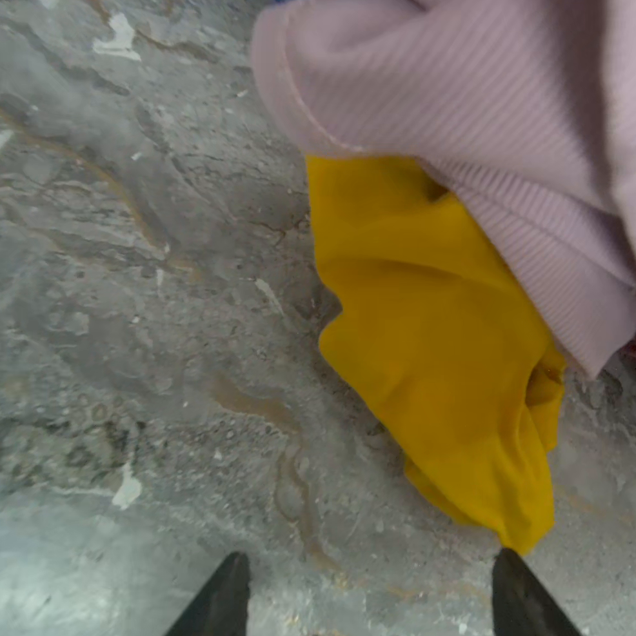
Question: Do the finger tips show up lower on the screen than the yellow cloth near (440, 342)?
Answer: yes

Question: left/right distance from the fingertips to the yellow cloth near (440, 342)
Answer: right by 1.9 centimetres

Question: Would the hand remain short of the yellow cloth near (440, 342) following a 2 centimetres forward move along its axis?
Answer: yes

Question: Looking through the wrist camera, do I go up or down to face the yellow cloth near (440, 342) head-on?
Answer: up

